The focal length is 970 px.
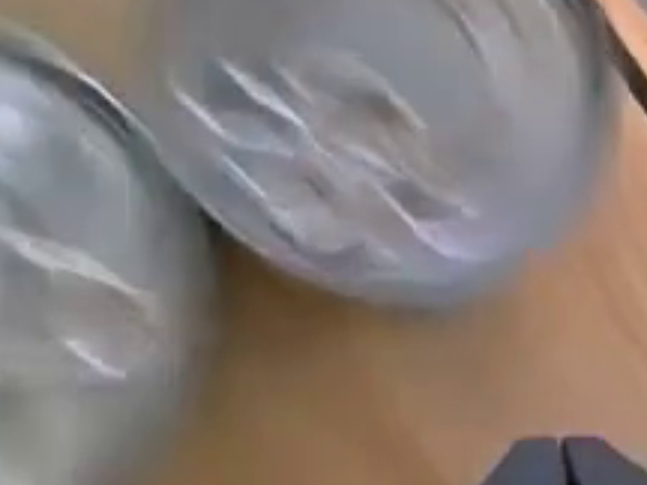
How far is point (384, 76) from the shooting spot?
0.20 metres

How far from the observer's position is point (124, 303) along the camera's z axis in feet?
0.62

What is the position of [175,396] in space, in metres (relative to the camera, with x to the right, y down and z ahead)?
(-0.027, 0.029, 0.186)

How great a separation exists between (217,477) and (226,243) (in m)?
0.04

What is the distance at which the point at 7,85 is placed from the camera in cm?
19.7

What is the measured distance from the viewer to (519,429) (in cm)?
19.2

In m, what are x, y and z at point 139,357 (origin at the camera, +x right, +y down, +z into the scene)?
(-0.033, 0.022, 0.186)

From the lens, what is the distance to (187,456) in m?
0.18

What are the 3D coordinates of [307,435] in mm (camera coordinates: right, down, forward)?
(-3, 37, 187)

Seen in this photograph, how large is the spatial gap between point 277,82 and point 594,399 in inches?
3.60

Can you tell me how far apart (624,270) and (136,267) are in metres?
0.10

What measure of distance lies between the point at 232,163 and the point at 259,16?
1.27 inches

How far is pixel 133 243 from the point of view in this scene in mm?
192

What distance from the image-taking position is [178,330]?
7.44 inches

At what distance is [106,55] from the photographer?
7.92 inches

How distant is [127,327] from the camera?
188 millimetres
